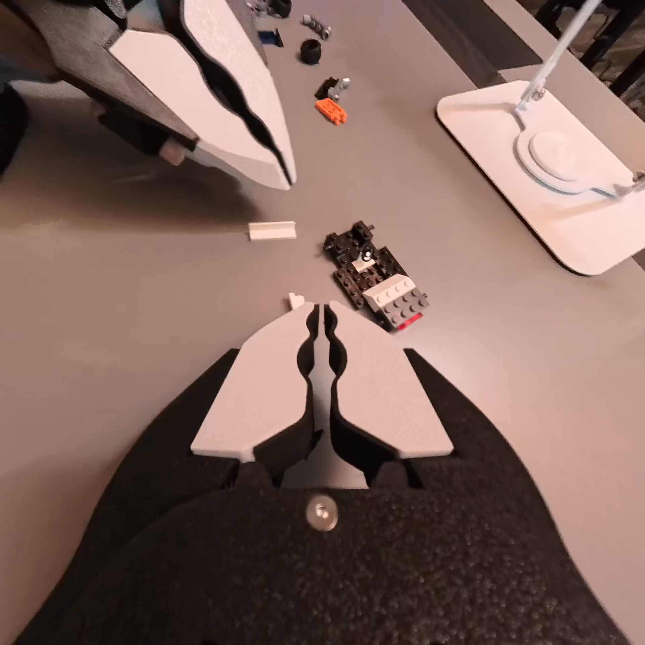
Q: Give the depth of the spot at pixel (196, 581) relative to the camera. No need to be exact. Reply in plain English.
A: Somewhere near 0.04 m.
Q: Give the depth of the spot at pixel (565, 144) relative to the camera. No need to be exact. Reply in plain English.
A: Somewhere near 0.27 m.
Q: Give the depth of the spot at pixel (84, 196) relative to the camera. No need to be exact. Reply in plain English.
A: Somewhere near 0.19 m.
Q: Give the depth of the spot at pixel (618, 61) relative to the camera. No need to be exact. Reply in plain English.
A: Somewhere near 1.96 m.
Q: Give the depth of the spot at pixel (281, 86) relative to the camera. No need to be exact. Reply in plain English.
A: Somewhere near 0.25 m.
